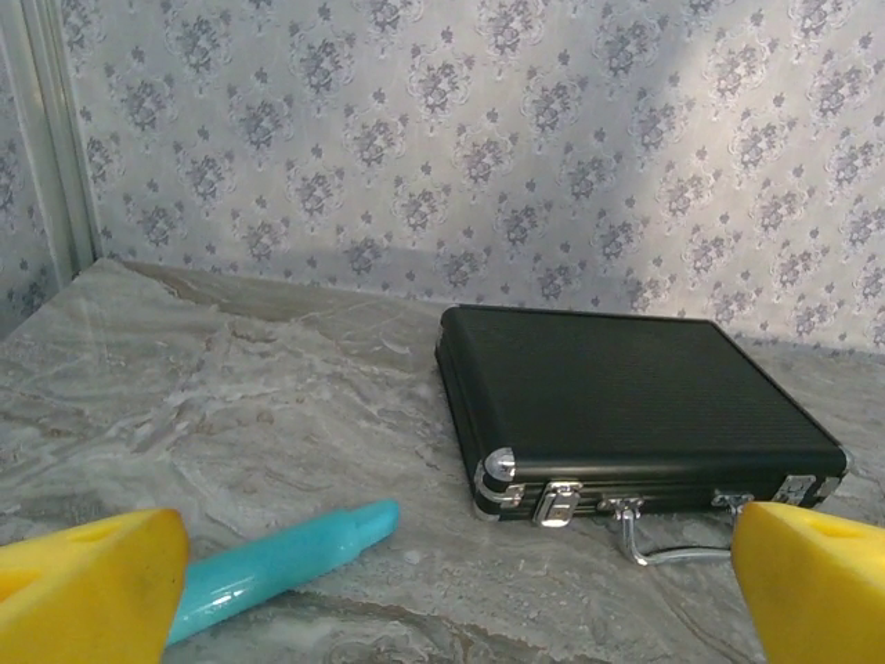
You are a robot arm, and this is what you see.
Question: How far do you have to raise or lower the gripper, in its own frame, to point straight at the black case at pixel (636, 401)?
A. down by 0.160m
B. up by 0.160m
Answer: A

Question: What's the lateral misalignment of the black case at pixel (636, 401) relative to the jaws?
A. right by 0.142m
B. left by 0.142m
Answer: A

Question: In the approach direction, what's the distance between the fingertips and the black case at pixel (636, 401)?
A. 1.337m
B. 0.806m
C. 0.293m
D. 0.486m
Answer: C

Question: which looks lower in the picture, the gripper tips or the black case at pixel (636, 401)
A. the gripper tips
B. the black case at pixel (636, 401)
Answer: A

